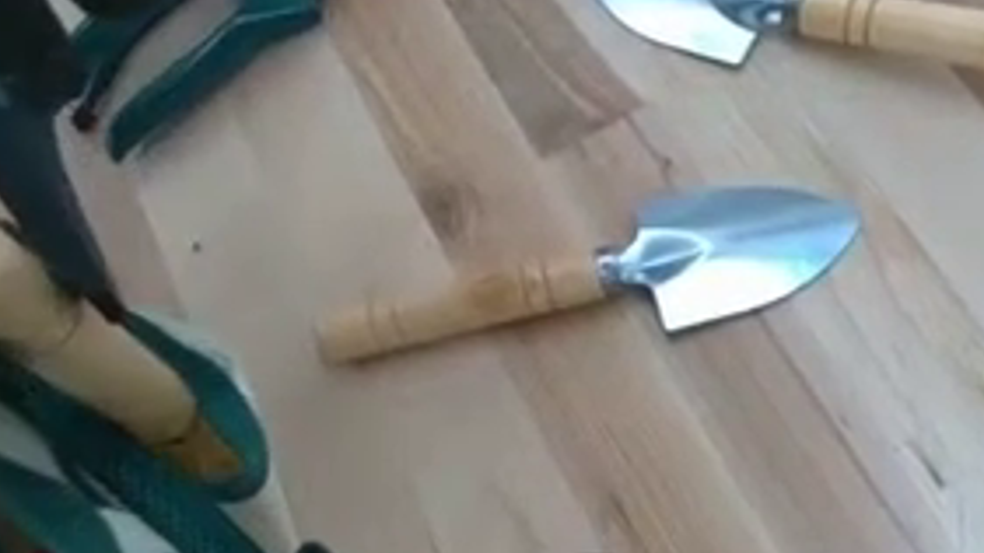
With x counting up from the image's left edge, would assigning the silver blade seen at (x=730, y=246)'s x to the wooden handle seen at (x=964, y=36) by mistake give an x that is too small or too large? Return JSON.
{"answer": "too small"}
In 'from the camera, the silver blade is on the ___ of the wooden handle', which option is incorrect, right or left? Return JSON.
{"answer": "right"}
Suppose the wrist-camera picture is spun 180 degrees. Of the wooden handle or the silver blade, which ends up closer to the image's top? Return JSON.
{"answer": "the silver blade"}
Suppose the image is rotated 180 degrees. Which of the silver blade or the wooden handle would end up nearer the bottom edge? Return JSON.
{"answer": "the wooden handle"}
